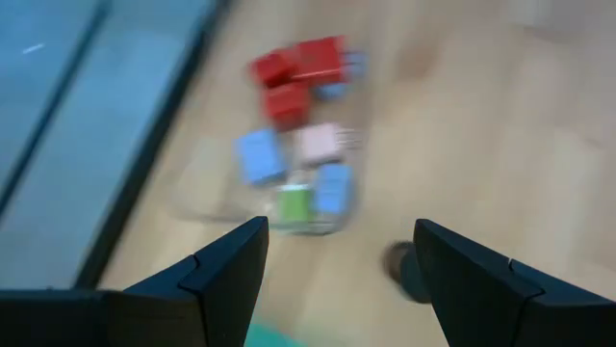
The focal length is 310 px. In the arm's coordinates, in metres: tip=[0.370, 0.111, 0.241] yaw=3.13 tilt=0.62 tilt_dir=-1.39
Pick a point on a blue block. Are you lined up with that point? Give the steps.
Blue block: at (260, 150)
Where the gripper would land, going straight down: (353, 250)
Gap right in the image ≈ -0.097 m
Gap up in the image ≈ 0.108 m
Image right, in the arm's axes = (cos(yaw), sin(yaw)) = (cos(3.13), sin(3.13)) = (-1.000, 0.012)
Image up, in the arm's axes = (-sin(yaw), cos(yaw)) = (-0.012, -1.000)
Move = gap right × image right + gap up × image up = -0.097 × (-1.000, 0.012) + 0.108 × (-0.012, -1.000) = (0.096, -0.109) m
New position = tip + move = (0.370, 0.111) + (0.096, -0.109) = (0.466, 0.002) m
Length of the move = √(0.096² + (-0.109)²) = 0.145 m
Lined up (within 0.02 m)? 0.145 ≥ 0.02, so no
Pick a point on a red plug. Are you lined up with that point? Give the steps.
Red plug: at (272, 66)
Where the gripper would land, going straight down: (353, 250)
Gap right in the image ≈ -0.076 m
Gap up in the image ≈ 0.191 m
Image right, in the arm's axes = (cos(yaw), sin(yaw)) = (cos(3.13), sin(3.13)) = (-1.000, 0.012)
Image up, in the arm's axes = (-sin(yaw), cos(yaw)) = (-0.012, -1.000)
Move = gap right × image right + gap up × image up = -0.076 × (-1.000, 0.012) + 0.191 × (-0.012, -1.000) = (0.074, -0.192) m
New position = tip + move = (0.370, 0.111) + (0.074, -0.192) = (0.444, -0.081) m
Length of the move = √(0.074² + (-0.192)²) = 0.206 m
Lined up (within 0.02 m)? 0.206 ≥ 0.02, so no
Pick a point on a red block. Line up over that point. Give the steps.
Red block: at (287, 97)
Where the gripper would land, going straight down: (353, 250)
Gap right in the image ≈ -0.061 m
Gap up in the image ≈ 0.154 m
Image right, in the arm's axes = (cos(yaw), sin(yaw)) = (cos(3.13), sin(3.13)) = (-1.000, 0.012)
Image up, in the arm's axes = (-sin(yaw), cos(yaw)) = (-0.012, -1.000)
Move = gap right × image right + gap up × image up = -0.061 × (-1.000, 0.012) + 0.154 × (-0.012, -1.000) = (0.059, -0.155) m
New position = tip + move = (0.370, 0.111) + (0.059, -0.155) = (0.429, -0.044) m
Length of the move = √(0.059² + (-0.155)²) = 0.166 m
Lined up before the move (within 0.02 m)? 0.166 ≥ 0.02, so no
